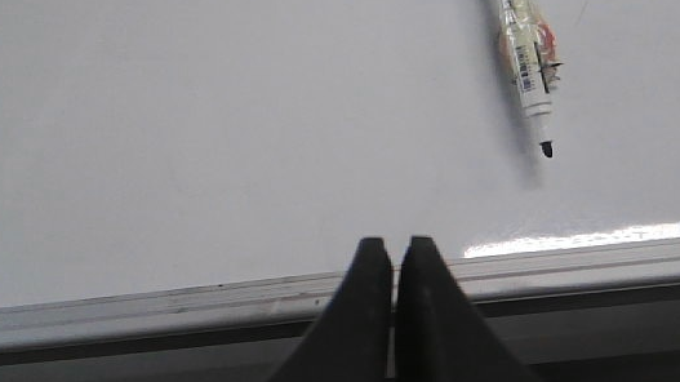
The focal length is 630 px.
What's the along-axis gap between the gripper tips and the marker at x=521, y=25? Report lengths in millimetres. 217 millimetres
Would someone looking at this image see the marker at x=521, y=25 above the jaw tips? yes
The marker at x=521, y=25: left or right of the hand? right
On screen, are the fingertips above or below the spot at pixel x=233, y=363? above
